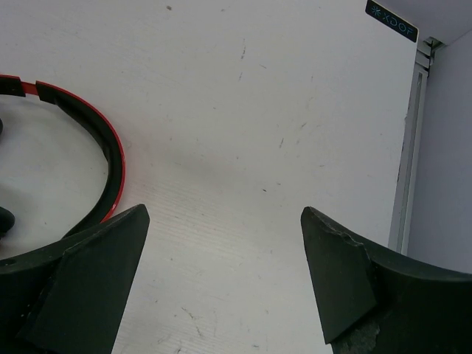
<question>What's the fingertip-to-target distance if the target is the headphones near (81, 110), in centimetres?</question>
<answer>21.8</answer>
